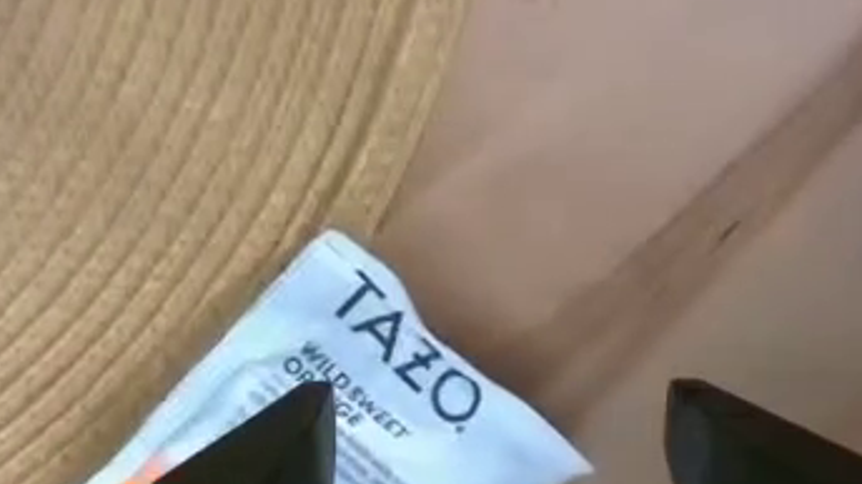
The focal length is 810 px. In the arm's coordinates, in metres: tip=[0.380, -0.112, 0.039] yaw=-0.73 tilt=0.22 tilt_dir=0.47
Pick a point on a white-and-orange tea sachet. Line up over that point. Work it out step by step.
White-and-orange tea sachet: pixel (372, 465)
Where the gripper would land: (477, 348)
Error right in the image ≈ -0.020 m
Error up in the image ≈ -0.021 m
Image right, in the arm's axes = (cos(yaw), sin(yaw)) = (cos(-0.73), sin(-0.73)) = (0.745, -0.667)
Image up, in the arm's axes = (-sin(yaw), cos(yaw)) = (0.667, 0.745)
Move = error right × image right + error up × image up = -0.020 × (0.745, -0.667) + (-0.021) × (0.667, 0.745) = (-0.029, -0.002) m
Target = tip + move = (0.380, -0.112) + (-0.029, -0.002) = (0.351, -0.114) m
Distance to move = √((-0.029)² + (-0.002)²) = 0.029 m
Lined up before moving (within 0.02 m)? 0.029 ≥ 0.02, so no
